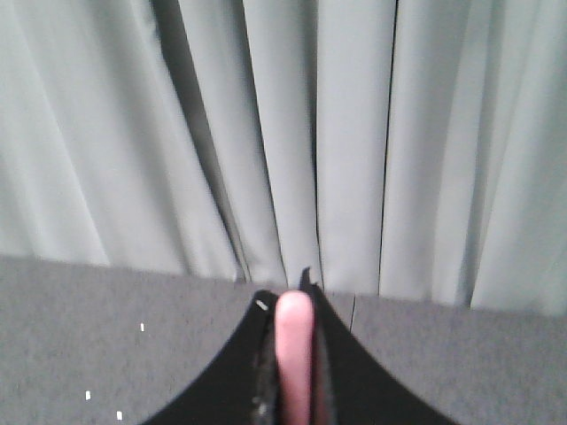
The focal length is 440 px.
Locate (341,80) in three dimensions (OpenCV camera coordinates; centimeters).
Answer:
(6.2, -12.4, 44.5)

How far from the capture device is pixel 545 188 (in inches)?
17.56

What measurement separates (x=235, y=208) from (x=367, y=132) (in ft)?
0.606

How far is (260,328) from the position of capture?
0.090 metres

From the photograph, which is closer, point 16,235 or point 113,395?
point 113,395

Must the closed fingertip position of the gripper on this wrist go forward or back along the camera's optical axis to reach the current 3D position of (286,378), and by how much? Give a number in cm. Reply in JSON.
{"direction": "back", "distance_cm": 2.6}

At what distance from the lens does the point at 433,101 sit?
439 millimetres

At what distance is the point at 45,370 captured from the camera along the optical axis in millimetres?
466

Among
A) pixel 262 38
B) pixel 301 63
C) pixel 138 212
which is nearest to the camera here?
pixel 262 38

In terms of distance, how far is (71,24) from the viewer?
473 millimetres

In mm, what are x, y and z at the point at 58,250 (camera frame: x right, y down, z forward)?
(-330, 71, 656)

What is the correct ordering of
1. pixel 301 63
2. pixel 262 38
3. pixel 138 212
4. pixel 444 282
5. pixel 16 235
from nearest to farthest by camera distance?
pixel 262 38
pixel 301 63
pixel 444 282
pixel 138 212
pixel 16 235

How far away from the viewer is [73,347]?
494 mm

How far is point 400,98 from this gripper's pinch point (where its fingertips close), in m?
0.367

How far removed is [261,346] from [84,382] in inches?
17.47

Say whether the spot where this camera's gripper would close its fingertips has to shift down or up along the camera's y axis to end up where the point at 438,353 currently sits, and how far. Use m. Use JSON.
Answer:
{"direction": "down", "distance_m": 0.128}

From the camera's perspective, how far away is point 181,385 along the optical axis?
0.441m

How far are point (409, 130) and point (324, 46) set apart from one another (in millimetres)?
122

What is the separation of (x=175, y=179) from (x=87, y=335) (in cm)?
21.4

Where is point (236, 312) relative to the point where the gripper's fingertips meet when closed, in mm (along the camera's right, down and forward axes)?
(-58, 104, 419)

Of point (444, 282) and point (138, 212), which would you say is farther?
point (138, 212)

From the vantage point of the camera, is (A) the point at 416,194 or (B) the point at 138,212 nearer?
(A) the point at 416,194

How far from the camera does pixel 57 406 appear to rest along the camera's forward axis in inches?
16.72

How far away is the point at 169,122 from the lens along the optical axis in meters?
0.484

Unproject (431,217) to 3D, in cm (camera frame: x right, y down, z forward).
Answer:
(17.4, 1.7, 50.5)

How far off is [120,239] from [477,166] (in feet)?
1.535

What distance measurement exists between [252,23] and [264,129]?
11.0cm
